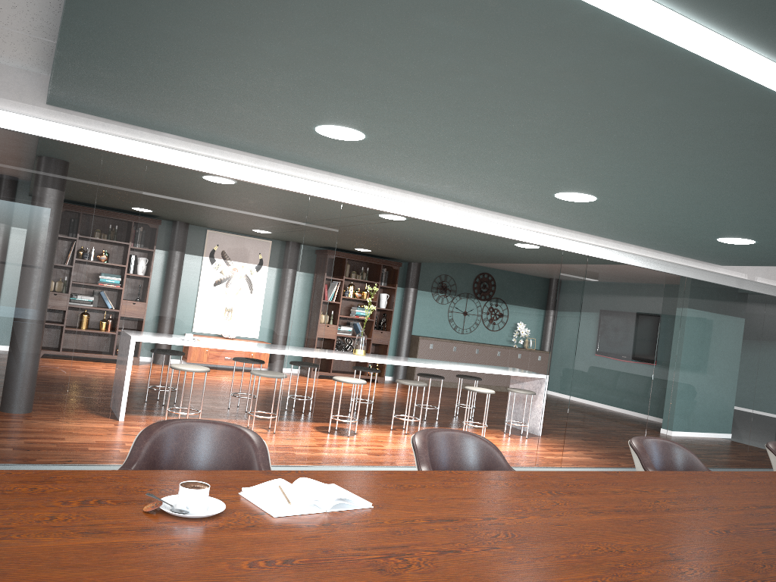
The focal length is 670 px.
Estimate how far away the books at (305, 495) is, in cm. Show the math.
Opposite edges: (239, 493), (372, 507)
Real span ≈ 33.0 cm
Span in the image = sqrt((372 - 239)^2 + (507 - 493)^2) = 134 px
Distance from the camera = focal length * real span / span in the image = 670 * 33.0 / 134 = 165.0 cm
